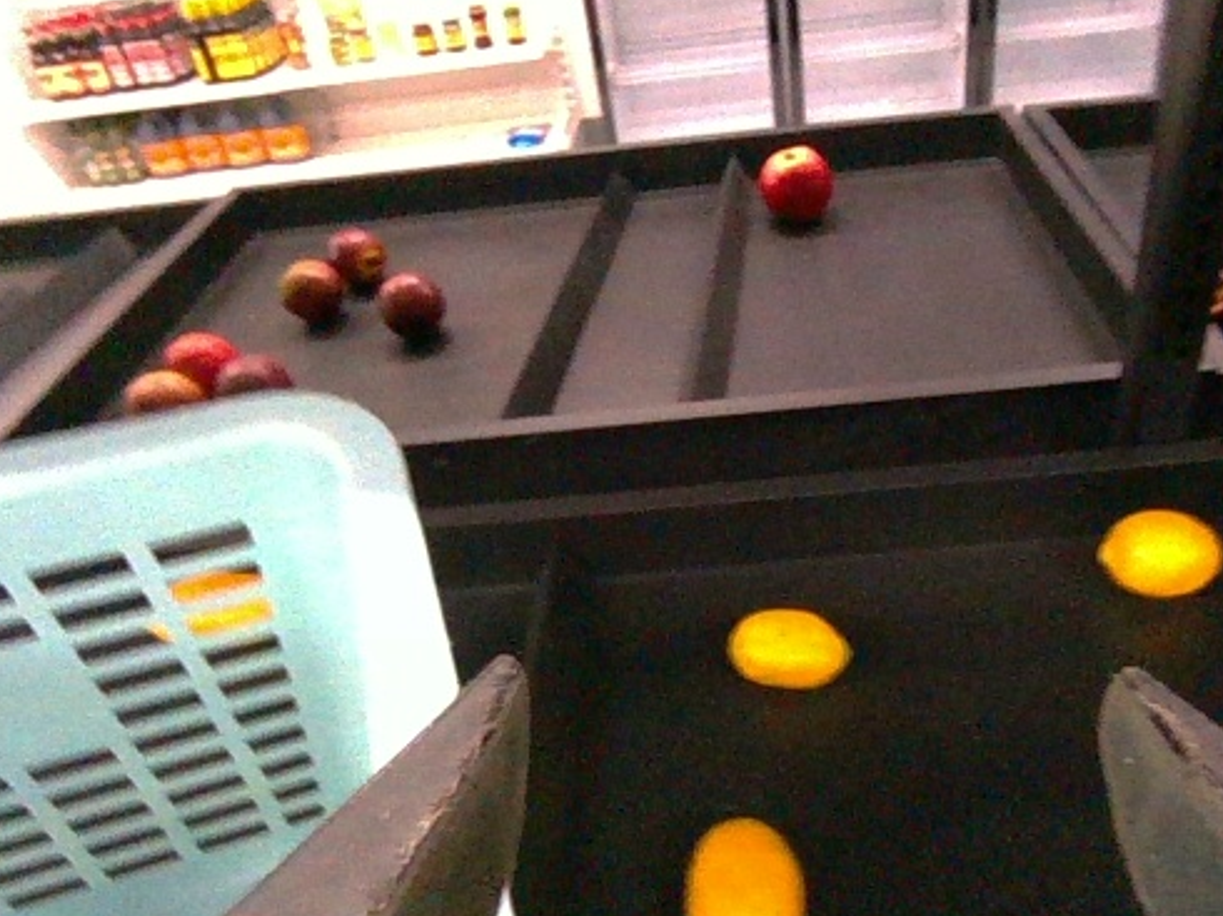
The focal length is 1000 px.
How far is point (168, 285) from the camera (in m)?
1.313
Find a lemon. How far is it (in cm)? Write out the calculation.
Location: (1161, 552)
Edges: (1161, 510), (1161, 597)
Size in the image = 597 - 510 = 87 px
True size ≈ 6.9 cm
Distance from the camera = focal length × true size / size in the image = 1000 × 6.9 / 87 = 79.3 cm
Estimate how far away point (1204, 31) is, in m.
0.657
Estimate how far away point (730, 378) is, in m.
1.040
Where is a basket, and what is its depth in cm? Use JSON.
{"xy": [185, 625], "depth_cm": 29.8}
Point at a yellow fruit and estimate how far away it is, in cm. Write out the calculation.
Location: (745, 877)
Edges: (685, 899), (804, 899)
Size in the image = 804 - 685 = 119 px
True size ≈ 6.9 cm
Distance from the camera = focal length × true size / size in the image = 1000 × 6.9 / 119 = 58.0 cm
